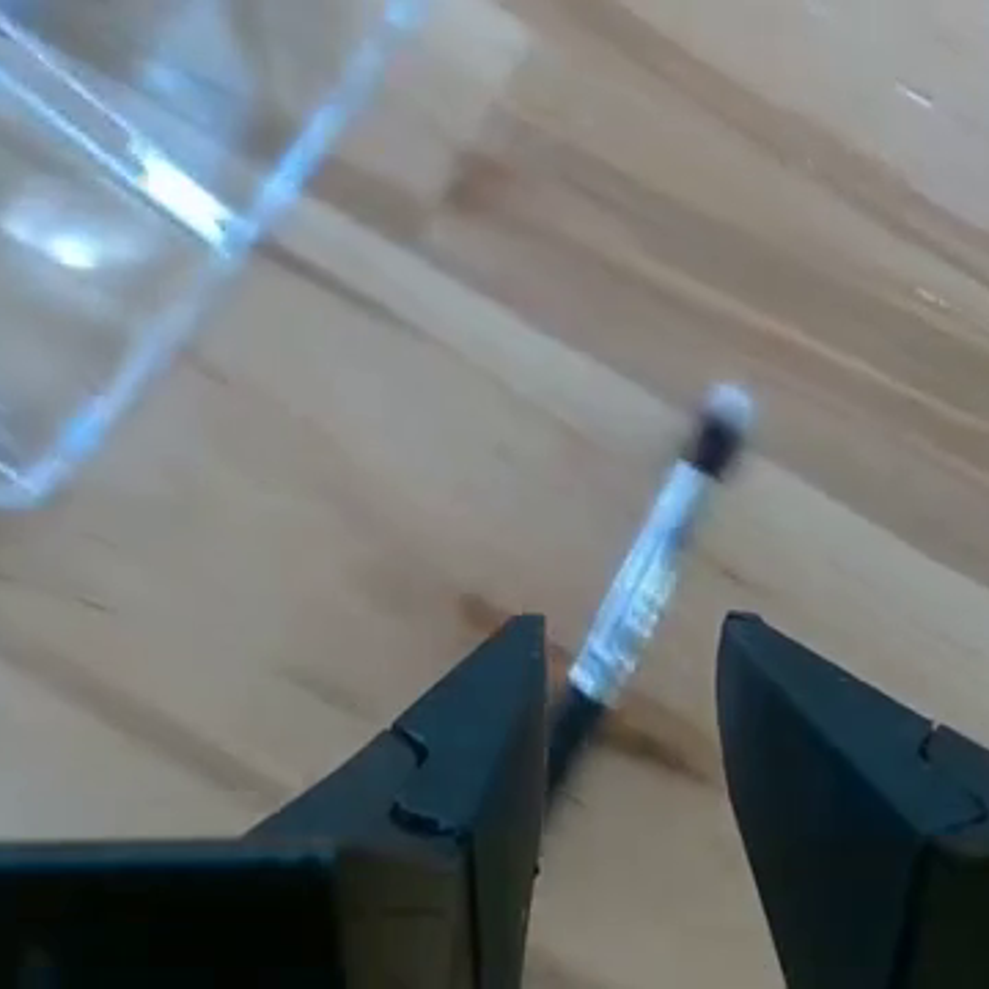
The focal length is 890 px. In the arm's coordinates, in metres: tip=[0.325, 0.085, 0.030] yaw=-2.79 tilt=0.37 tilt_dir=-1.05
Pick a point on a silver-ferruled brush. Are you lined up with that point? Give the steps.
Silver-ferruled brush: pixel (646, 575)
Spot straight below the gripper: (639, 607)
Offset right in the image ≈ 0.002 m
Offset up in the image ≈ 0.005 m
Image right, in the arm's axes = (cos(yaw), sin(yaw)) = (cos(-2.79), sin(-2.79)) = (-0.939, -0.344)
Image up, in the arm's axes = (-sin(yaw), cos(yaw)) = (0.344, -0.939)
Move = offset right · image right + offset up · image up = 0.002 · (-0.939, -0.344) + 0.005 · (0.344, -0.939) = (0.000, -0.005) m
Goal = tip + move = (0.325, 0.085) + (0.000, -0.005) = (0.325, 0.080) m
Distance to move = √(0.000² + (-0.005)²) = 0.005 m
Lined up (within 0.02 m)? 0.005 < 0.02, so yes
